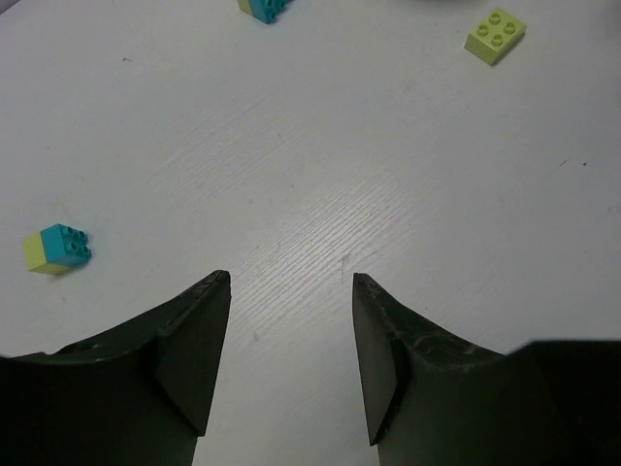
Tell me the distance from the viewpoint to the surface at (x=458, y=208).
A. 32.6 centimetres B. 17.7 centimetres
A.
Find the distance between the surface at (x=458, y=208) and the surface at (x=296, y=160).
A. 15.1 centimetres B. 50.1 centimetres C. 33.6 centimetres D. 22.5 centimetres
A.
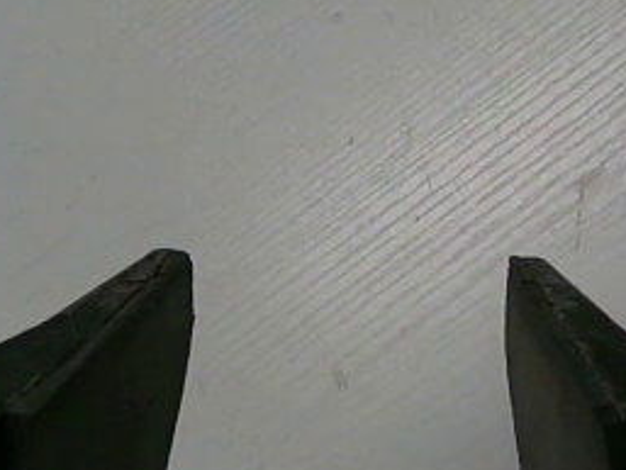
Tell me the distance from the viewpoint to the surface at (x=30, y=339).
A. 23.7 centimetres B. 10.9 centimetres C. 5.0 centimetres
B.
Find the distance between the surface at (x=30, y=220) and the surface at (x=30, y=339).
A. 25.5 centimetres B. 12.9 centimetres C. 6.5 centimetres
A.
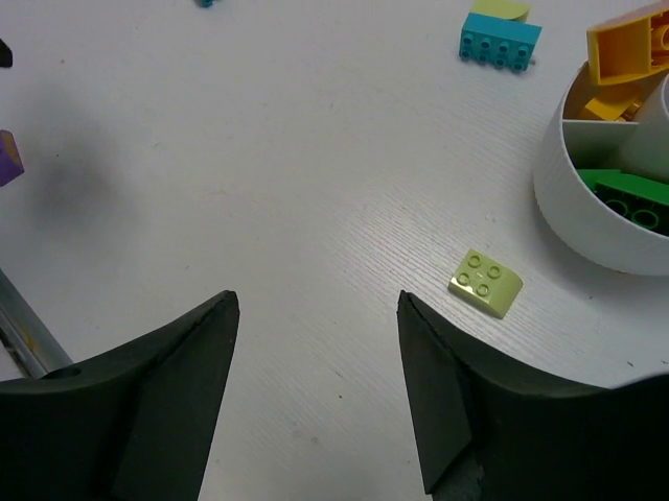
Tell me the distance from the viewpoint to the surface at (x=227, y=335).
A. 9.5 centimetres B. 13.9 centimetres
B.
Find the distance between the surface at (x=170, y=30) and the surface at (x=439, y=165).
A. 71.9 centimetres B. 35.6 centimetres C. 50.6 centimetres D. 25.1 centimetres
B.
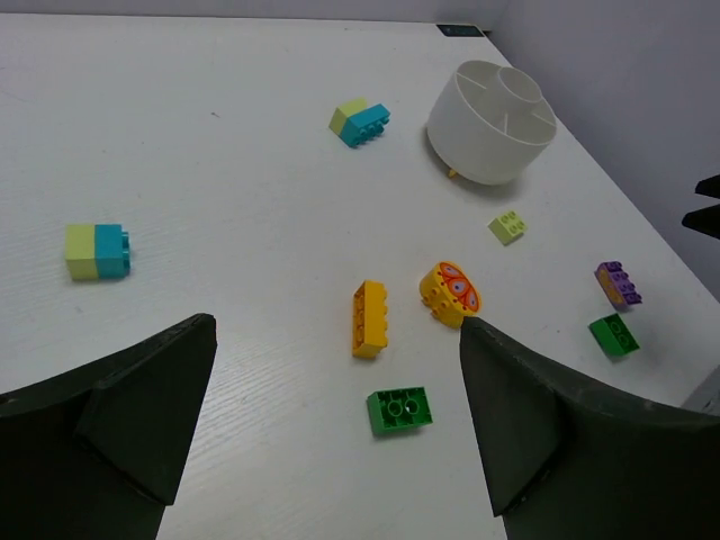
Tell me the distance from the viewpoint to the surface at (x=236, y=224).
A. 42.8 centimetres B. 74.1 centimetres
A.
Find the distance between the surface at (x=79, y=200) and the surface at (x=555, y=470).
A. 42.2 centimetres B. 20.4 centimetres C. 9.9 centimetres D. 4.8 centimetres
A.
